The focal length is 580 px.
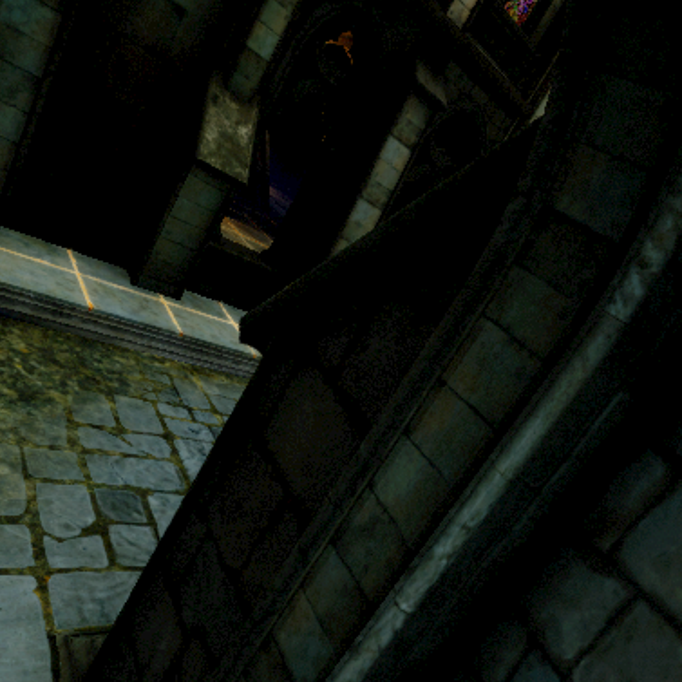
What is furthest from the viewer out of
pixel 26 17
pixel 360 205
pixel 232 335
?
pixel 360 205

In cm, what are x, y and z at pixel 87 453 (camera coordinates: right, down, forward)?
(-221, 104, 547)

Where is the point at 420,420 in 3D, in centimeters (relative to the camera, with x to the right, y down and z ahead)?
(25, 25, 174)

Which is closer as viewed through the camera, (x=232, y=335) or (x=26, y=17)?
(x=26, y=17)

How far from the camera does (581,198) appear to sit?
4.79 feet

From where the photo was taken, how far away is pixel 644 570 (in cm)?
145

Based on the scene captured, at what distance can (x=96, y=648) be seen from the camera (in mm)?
3605

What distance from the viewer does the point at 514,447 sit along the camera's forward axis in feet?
4.71

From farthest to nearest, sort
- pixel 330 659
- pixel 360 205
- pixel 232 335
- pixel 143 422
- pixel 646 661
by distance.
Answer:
pixel 360 205 → pixel 232 335 → pixel 143 422 → pixel 330 659 → pixel 646 661

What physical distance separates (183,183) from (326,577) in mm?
7345

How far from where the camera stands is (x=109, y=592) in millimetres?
4194

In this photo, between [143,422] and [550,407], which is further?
[143,422]

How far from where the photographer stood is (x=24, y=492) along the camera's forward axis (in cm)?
469

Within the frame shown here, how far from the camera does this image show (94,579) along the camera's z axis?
4.24m

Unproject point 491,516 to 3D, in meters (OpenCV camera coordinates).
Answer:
(0.43, 0.50, 1.54)

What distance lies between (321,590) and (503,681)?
66 centimetres

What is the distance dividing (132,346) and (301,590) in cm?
629

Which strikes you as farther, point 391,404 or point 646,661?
point 391,404

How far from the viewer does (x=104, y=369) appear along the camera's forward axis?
6909 mm

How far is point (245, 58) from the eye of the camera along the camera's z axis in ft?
27.5

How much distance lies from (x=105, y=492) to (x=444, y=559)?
4270 millimetres

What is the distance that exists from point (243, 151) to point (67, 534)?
18.7 ft

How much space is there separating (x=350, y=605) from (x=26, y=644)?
2803 millimetres
